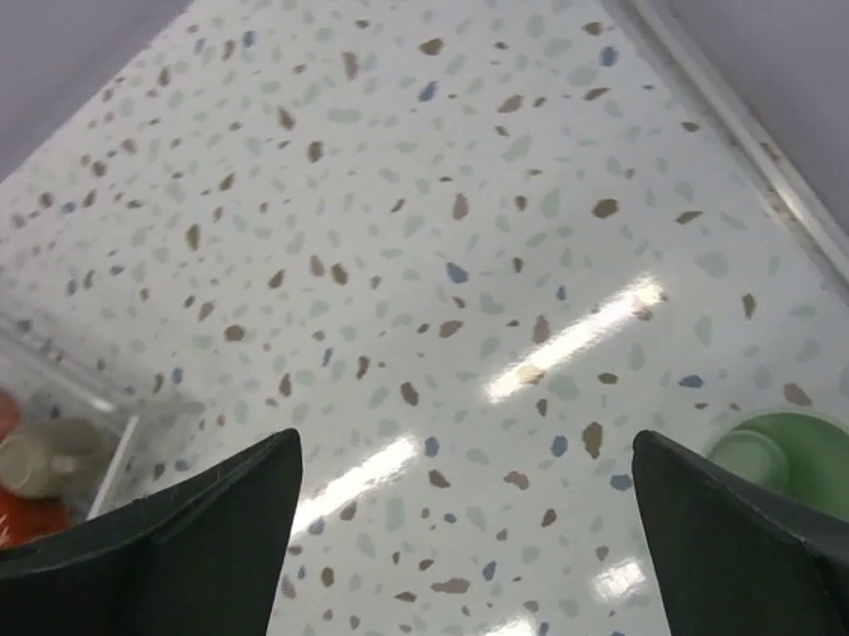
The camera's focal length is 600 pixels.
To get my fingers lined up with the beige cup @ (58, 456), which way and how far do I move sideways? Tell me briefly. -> That's 32.1 cm to the left.
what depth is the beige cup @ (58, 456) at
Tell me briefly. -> Looks like 45.9 cm.
